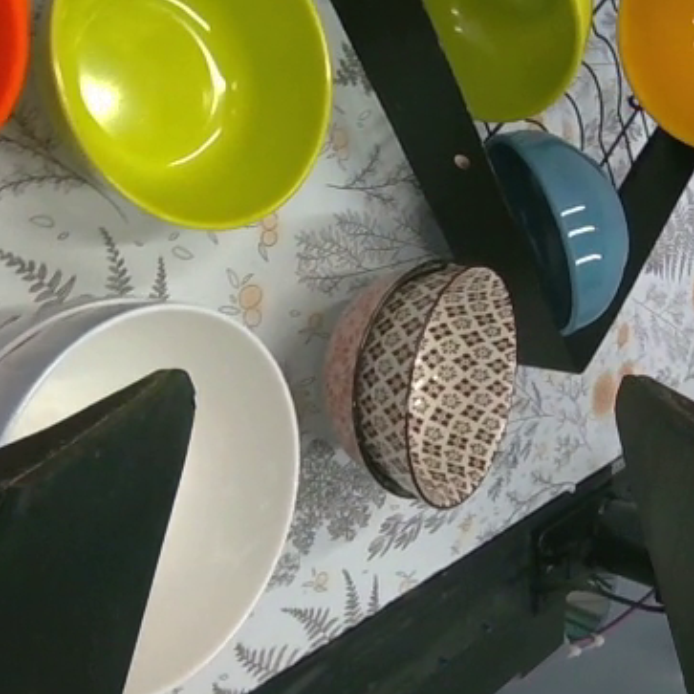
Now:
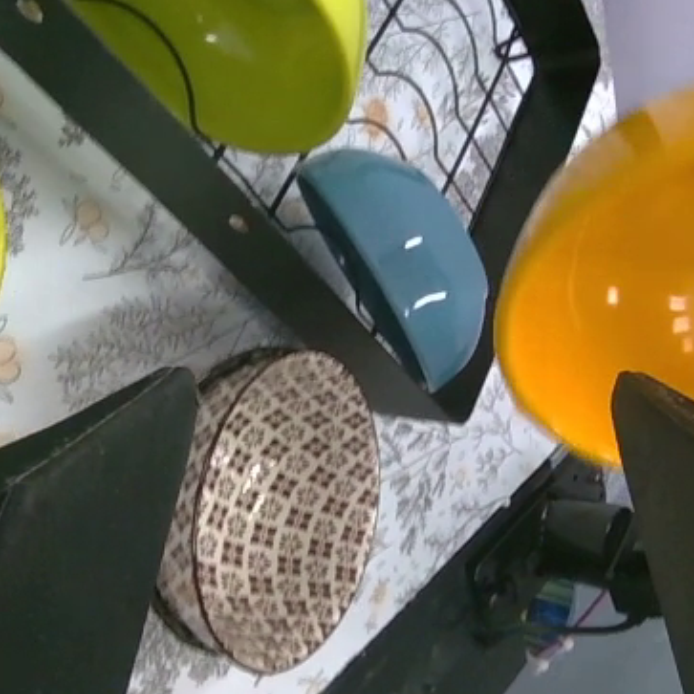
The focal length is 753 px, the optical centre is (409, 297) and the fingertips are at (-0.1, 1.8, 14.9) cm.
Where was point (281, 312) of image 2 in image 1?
[463, 247]
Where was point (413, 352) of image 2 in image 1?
[568, 292]
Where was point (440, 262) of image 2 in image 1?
[600, 228]
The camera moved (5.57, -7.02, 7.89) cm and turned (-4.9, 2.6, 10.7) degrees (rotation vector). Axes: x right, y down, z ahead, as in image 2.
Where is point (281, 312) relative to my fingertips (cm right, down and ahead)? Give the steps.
Same point in image 1: (463, 247)
Lens distortion: small
Corrected for the turn = (463, 247) rotated by (4.9, -2.6, -10.7) degrees = (413, 176)
Shift in y = 176 − 312 = -136 px
Pixels from centre = 176 − 297 = -121 px
Depth = (focal length × move down − pixels from centre × move ahead) ÷ shift = (753 × (-7.02) − (-121) × 7.89) ÷ (-136) = (-5286.06 − (-954.69)) ÷ (-136) = -4331.37 ÷ (-136) = 31.8 cm
Right of the camera = (x − centre x) × depth ÷ focal length = (281 − 409) × 31.8 ÷ 753 = -5.4 cm
Down from the camera = (y − centre y) × depth ÷ focal length = (312 − 297) × 31.8 ÷ 753 = 0.6 cm
Offset = (right, down, depth) − fingertips = (-5.4, 0.6, 31.8) − (-0.1, 1.8, 14.9) = (-5.3, -1.2, 16.9) cm
Is that point where the fingertips would close? no
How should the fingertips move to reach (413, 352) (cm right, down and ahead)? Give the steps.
Same point in image 1: (568, 292)
Lens distortion: small
Corrected for the turn = (568, 292) rotated by (4.9, -2.6, -10.7) degrees = (524, 202)
Shift in y = 202 − 352 = -150 px
Pixels from centre = 202 − 297 = -95 px
Depth = (focal length × move down − pixels from centre × move ahead) ÷ shift = (753 × (-7.02) − (-95) × 7.89) ÷ (-150) = (-5286.06 − (-749.55)) ÷ (-150) = -4536.51 ÷ (-150) = 30.2 cm
Right of the camera = (x − centre x) × depth ÷ focal length = (413 − 409) × 30.2 ÷ 753 = 0.2 cm
Down from the camera = (y − centre y) × depth ÷ focal length = (352 − 297) × 30.2 ÷ 753 = 2.2 cm
Offset = (right, down, depth) − fingertips = (0.2, 2.2, 30.2) − (-0.1, 1.8, 14.9) = (0.3, 0.4, 15.3) cm
Is that point where the fingertips would close? no
